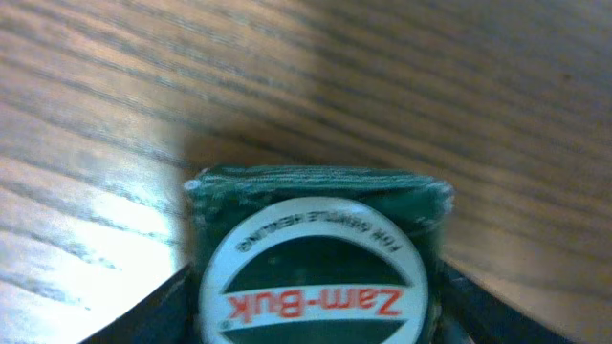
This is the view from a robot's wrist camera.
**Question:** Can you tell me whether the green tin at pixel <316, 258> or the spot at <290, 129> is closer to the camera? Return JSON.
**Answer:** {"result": "green tin at pixel <316, 258>"}

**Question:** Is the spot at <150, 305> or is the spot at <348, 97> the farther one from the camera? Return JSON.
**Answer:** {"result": "spot at <348, 97>"}

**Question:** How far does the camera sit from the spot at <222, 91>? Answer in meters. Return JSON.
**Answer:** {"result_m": 0.092}

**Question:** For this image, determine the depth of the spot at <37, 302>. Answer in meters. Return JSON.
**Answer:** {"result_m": 0.092}

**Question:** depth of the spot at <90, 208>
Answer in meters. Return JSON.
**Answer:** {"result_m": 0.091}

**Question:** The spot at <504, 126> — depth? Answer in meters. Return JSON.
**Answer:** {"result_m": 0.108}

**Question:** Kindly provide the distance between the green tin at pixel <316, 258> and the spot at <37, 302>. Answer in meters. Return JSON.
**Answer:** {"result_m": 0.087}

